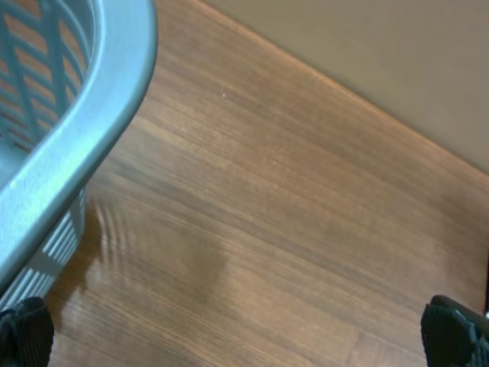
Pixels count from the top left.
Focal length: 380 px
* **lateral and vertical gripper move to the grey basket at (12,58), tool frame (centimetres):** left 13.4 / up 4.4
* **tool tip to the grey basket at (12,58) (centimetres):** 21.1
